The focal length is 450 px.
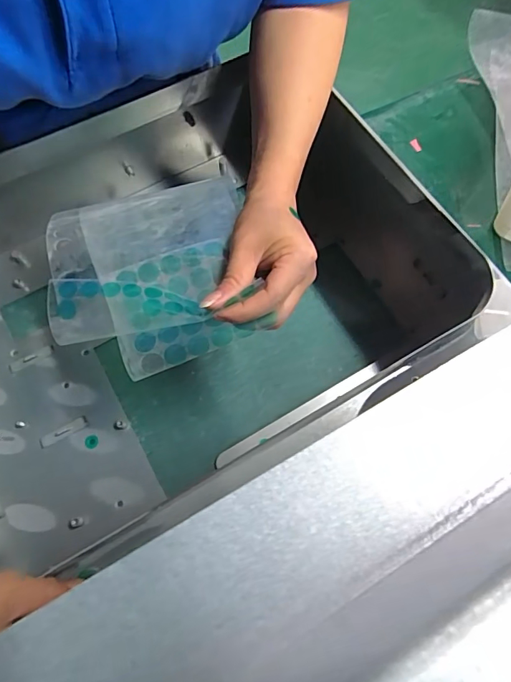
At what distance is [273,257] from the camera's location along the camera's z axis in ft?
0.943

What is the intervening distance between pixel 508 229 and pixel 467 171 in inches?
3.61

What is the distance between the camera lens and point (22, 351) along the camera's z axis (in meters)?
0.426

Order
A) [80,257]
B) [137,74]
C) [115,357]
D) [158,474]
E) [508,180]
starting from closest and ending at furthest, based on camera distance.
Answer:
[137,74]
[80,257]
[158,474]
[115,357]
[508,180]

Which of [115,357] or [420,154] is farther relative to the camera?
[420,154]

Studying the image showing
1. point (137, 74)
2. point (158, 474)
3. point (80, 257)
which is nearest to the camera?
point (137, 74)

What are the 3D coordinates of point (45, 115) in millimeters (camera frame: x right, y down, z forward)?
(-171, -183, 364)

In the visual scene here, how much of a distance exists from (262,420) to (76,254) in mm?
209

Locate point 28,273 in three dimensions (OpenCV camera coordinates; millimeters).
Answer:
(-238, -71, 470)

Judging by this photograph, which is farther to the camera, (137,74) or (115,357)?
(115,357)

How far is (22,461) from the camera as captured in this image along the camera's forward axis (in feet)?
1.272

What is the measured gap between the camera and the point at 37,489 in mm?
379

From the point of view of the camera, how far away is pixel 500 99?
54.3cm

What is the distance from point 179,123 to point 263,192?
206 millimetres

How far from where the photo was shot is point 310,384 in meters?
0.420

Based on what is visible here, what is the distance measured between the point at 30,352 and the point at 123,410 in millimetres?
110

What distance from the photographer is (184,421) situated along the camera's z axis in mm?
406

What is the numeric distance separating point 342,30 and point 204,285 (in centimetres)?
22.1

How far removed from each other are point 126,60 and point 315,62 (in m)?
0.145

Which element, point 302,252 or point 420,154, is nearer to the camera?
point 302,252

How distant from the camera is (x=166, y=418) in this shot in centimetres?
40.6

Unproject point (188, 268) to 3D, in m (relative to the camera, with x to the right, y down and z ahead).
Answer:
(-0.046, -0.050, 0.310)

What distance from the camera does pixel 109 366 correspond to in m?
0.423
